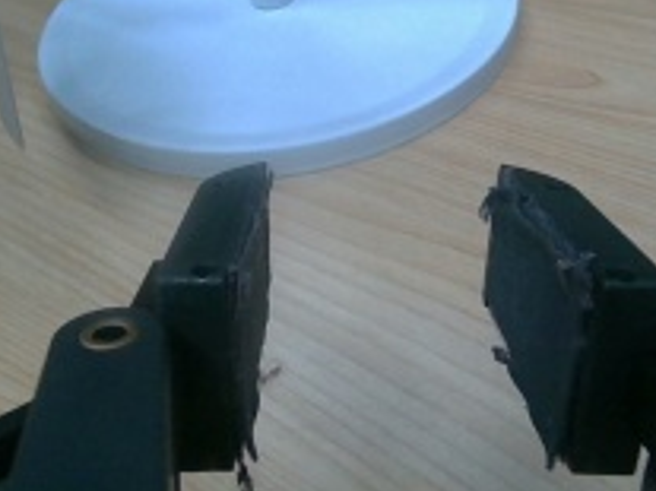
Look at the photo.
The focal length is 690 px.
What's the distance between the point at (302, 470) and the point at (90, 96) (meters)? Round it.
roughly 0.17 meters

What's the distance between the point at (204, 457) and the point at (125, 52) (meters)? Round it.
roughly 0.24 meters

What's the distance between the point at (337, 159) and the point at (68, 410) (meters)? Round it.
roughly 0.18 meters

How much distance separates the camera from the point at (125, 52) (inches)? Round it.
Estimated at 11 inches.

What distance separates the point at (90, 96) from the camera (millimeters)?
The depth is 263 millimeters.

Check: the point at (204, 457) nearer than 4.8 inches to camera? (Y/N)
Y

